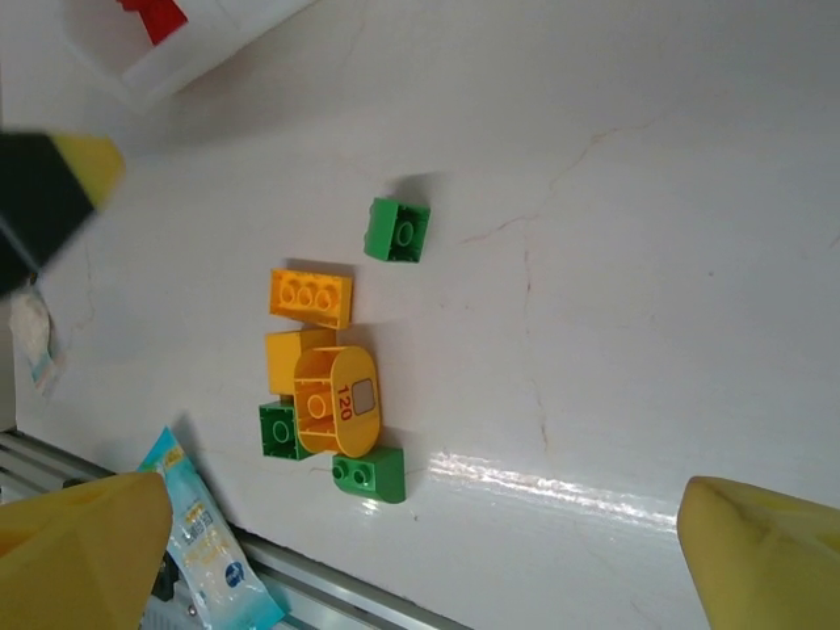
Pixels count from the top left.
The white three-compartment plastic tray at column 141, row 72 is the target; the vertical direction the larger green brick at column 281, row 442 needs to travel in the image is up.
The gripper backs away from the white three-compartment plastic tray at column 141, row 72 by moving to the right.
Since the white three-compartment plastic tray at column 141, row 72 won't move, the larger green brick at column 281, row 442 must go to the left in the image to meet it.
